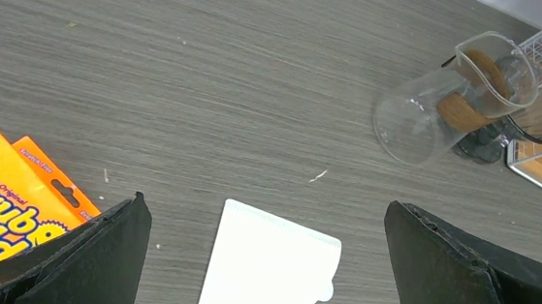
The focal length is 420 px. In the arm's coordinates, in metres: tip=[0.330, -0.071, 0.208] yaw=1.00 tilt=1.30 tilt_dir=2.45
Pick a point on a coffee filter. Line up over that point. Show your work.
Coffee filter: at (260, 280)
Spot straight below the gripper: (170, 279)
Offset right in the image: about 0.073 m
Offset up in the image: about 0.003 m
Image right, in the arm's axes = (cos(yaw), sin(yaw)) = (cos(1.00), sin(1.00)) = (0.540, 0.841)
Image up, in the arm's axes = (-sin(yaw), cos(yaw)) = (-0.841, 0.540)
Move = offset right * image right + offset up * image up = 0.073 * (0.540, 0.841) + 0.003 * (-0.841, 0.540) = (0.037, 0.063) m
Goal = tip + move = (0.330, -0.071) + (0.037, 0.063) = (0.367, -0.008) m
Length of the move = sqrt(0.037^2 + 0.063^2) = 0.073 m
Lined up to begin with (within 0.02 m)? 0.073 >= 0.02, so no
